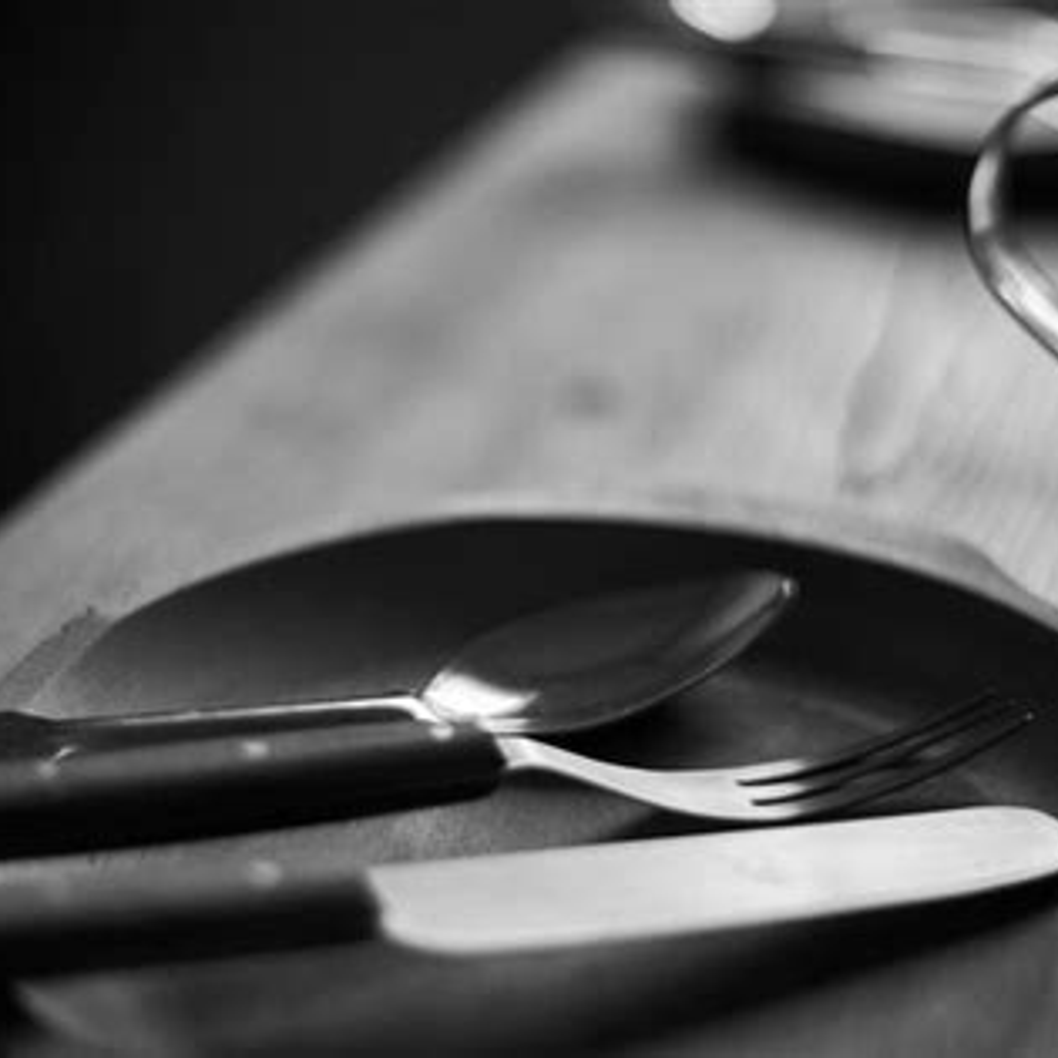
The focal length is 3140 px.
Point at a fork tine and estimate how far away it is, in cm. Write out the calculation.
Location: (881, 757)
Opposite edges: (757, 801), (1026, 710)
Size in pixels = √((1026 - 757)² + (801 - 710)²) = 284 px
Real size ≈ 5.0 cm
Depth = focal length · real size / size in pixels = 3140 · 5.0 / 284 = 55.3 cm
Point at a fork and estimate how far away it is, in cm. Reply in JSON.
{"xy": [391, 784], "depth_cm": 52.8}
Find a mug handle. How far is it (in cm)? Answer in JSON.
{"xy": [1046, 290], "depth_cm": 65.4}
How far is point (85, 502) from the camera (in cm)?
71.9
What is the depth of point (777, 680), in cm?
60.0
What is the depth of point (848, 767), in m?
0.562
